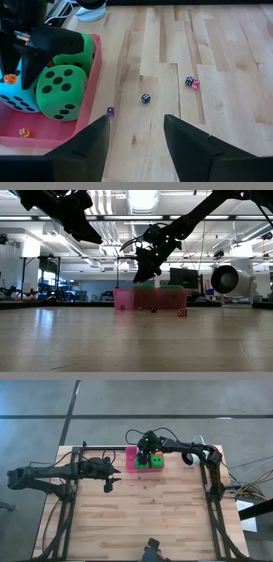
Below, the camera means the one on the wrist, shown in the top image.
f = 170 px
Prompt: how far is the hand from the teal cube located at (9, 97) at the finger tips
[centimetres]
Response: That's about 28 cm.

